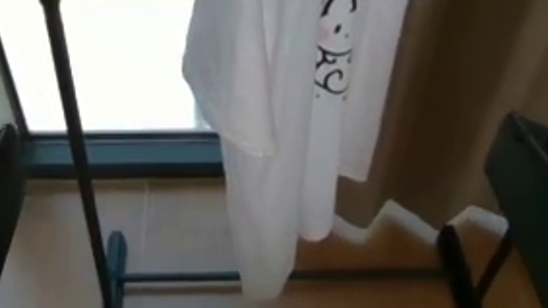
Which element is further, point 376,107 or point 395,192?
point 395,192

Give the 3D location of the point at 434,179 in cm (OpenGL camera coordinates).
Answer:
(34.4, -5.5, -141.2)

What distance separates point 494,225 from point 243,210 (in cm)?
91.2

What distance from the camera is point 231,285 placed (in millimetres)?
1385

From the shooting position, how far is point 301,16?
658 millimetres

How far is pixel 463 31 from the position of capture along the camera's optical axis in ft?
3.74

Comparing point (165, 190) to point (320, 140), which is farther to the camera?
point (165, 190)

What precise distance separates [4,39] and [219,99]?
38.66 inches

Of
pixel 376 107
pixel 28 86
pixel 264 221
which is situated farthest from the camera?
pixel 28 86

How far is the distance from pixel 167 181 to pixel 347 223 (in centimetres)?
46.5

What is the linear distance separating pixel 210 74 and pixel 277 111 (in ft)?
0.48

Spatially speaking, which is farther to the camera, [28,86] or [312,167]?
[28,86]

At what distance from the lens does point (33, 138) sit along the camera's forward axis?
1.60 m

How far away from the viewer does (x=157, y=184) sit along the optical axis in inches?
62.88

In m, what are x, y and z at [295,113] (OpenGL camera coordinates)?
(0.023, 0.047, -0.752)

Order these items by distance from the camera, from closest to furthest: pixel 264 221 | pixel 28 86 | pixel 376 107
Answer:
pixel 264 221 < pixel 376 107 < pixel 28 86

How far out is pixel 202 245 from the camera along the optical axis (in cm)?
146.1

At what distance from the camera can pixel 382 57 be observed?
1004mm

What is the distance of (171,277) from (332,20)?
79.9cm

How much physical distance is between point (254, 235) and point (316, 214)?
19.4cm

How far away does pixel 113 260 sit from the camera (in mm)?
1382

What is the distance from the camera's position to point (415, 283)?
1.43m

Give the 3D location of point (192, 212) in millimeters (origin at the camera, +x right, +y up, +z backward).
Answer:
(-201, -142, -1537)
